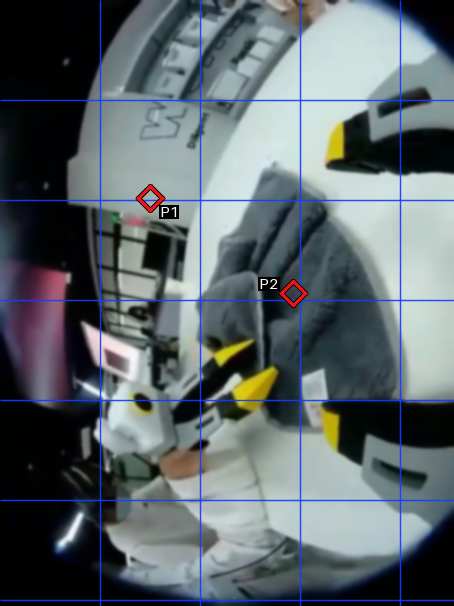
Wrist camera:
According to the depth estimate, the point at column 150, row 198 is 2403 millimetres from the camera.
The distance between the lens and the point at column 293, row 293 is 210 millimetres.
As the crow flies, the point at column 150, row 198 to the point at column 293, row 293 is 2836 millimetres.
